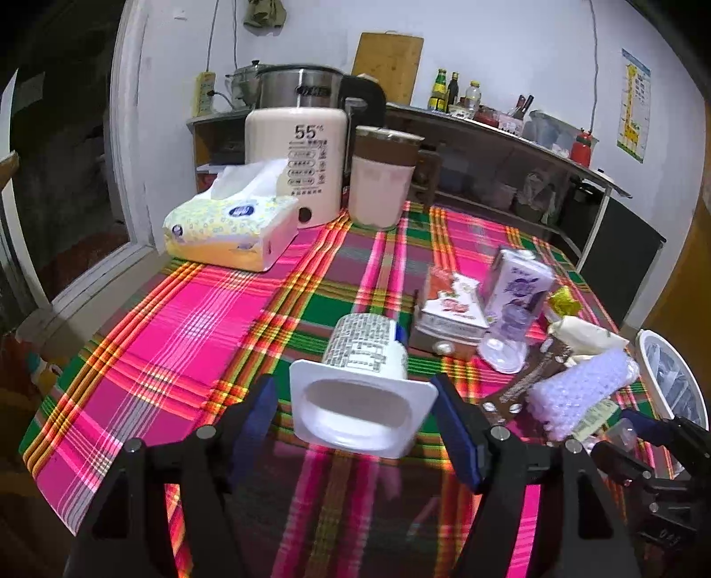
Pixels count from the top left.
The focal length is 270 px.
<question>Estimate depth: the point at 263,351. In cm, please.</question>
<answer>Close to 18.1cm.</answer>
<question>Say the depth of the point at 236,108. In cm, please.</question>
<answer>That's 99.8cm.</answer>
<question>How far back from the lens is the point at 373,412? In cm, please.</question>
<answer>Roughly 11.7cm from the viewpoint.</answer>
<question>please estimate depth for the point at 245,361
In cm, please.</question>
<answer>Approximately 17.2cm.</answer>
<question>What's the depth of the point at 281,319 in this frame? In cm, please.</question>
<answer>The point at 281,319 sits about 20.8cm away.</answer>
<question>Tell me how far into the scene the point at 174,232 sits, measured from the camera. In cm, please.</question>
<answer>Looks like 23.6cm.</answer>
